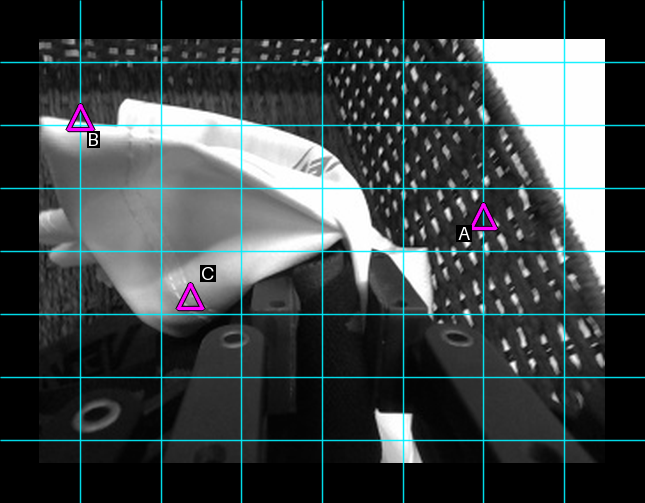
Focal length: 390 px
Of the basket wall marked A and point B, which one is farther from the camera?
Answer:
Point B.
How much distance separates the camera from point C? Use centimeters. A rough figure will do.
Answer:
10 cm.
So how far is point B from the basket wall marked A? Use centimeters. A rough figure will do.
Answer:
24 cm.
